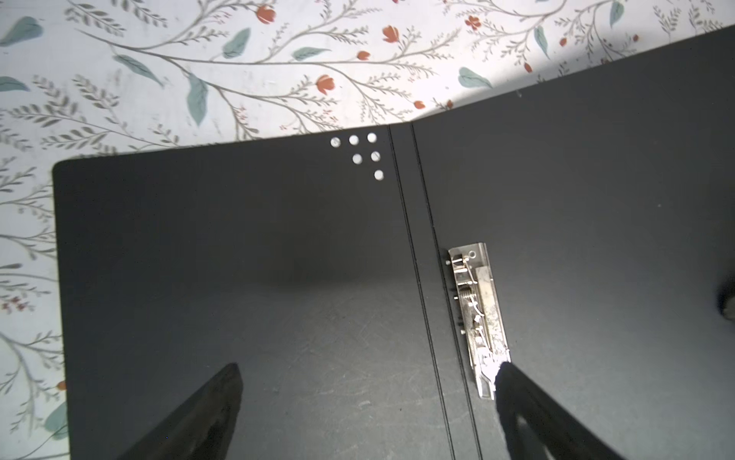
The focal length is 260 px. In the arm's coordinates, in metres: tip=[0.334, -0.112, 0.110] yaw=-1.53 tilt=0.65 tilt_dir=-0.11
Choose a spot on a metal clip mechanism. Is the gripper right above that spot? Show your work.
Metal clip mechanism: pixel (483, 331)
Where the gripper would land: (350, 330)
Gap right in the picture ≈ 0.103 m
Gap up in the picture ≈ -0.003 m
Picture right, in the arm's axes = (cos(yaw), sin(yaw)) = (cos(-1.53), sin(-1.53)) = (0.041, -0.999)
Picture up, in the arm's axes = (-sin(yaw), cos(yaw)) = (0.999, 0.041)
Move = gap right × picture right + gap up × picture up = 0.103 × (0.041, -0.999) + (-0.003) × (0.999, 0.041) = (0.001, -0.103) m
New position = tip + move = (0.334, -0.112) + (0.001, -0.103) = (0.335, -0.215) m
Length of the move = √(0.001² + (-0.103)²) = 0.103 m
Lined up (within 0.02 m)? 0.103 ≥ 0.02, so no
